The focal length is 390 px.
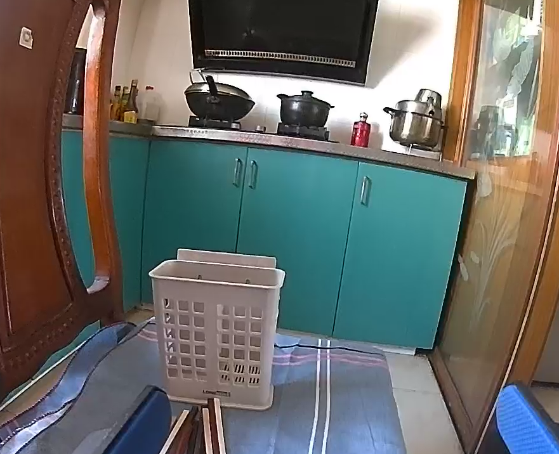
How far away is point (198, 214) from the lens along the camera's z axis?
1540 mm

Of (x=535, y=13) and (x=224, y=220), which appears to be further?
(x=224, y=220)

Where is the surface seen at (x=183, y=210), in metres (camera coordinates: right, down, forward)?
(-0.389, -0.073, 1.546)

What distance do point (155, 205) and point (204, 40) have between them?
3.004 ft

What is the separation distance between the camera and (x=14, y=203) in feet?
1.124

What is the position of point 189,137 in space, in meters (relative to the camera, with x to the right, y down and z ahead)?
(-0.363, -0.360, 1.505)

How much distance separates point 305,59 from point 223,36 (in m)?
0.432

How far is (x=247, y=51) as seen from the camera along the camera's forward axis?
6.033ft

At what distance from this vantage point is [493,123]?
1.258 m

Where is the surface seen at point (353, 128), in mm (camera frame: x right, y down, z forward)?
(351, -489, 1853)

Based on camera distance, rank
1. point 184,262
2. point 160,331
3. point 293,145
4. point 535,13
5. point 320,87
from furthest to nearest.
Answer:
point 320,87 > point 293,145 > point 535,13 > point 184,262 > point 160,331

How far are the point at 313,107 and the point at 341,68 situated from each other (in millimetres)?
350

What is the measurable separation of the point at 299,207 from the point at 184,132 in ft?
1.800

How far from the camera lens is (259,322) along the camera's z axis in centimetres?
40.5

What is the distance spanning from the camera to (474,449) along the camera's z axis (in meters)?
0.856

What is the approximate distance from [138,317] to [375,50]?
169.8cm

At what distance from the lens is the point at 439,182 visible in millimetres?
1378

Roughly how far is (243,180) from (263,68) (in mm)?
723

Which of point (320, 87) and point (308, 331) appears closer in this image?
point (308, 331)

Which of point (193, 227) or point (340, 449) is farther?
point (193, 227)

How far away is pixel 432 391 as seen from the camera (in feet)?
4.055

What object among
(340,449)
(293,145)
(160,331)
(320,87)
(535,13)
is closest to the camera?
(340,449)

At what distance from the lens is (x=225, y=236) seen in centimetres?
153.7
